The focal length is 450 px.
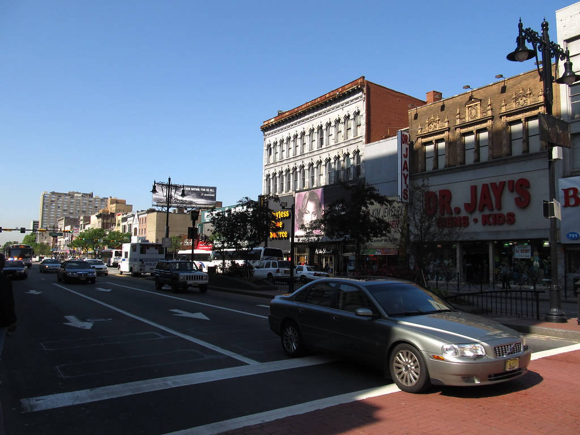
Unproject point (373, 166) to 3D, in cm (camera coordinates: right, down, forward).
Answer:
(752, -461, 4053)

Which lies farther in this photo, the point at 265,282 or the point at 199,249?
the point at 199,249

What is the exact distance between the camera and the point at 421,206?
18.3m

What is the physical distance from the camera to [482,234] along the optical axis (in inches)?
1255

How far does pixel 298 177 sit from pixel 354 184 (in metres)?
25.7

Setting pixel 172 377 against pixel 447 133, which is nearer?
pixel 172 377

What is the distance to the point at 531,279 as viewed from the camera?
27.4 metres

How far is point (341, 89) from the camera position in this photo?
44062 mm

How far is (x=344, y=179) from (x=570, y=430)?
3919cm

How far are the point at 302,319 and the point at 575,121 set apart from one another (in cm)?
2645

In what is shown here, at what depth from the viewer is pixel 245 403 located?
5.64 meters

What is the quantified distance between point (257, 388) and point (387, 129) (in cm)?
3947

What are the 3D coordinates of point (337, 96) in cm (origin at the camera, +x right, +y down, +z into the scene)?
(468, -1203, 4456)

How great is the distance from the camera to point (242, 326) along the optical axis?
11.6 m

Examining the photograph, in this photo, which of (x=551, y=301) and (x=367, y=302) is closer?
(x=367, y=302)

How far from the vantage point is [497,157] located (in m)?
31.6

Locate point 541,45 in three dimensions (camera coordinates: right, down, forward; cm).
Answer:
(739, -505, 1322)

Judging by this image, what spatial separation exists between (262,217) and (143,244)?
1862 cm

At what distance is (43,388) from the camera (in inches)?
249

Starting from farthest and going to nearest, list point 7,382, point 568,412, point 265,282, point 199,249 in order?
point 199,249, point 265,282, point 7,382, point 568,412

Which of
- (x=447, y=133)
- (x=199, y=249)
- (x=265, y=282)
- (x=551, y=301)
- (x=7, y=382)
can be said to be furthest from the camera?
(x=199, y=249)

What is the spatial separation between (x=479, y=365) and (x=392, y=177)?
113 feet

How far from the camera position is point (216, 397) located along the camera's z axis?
5.89 m
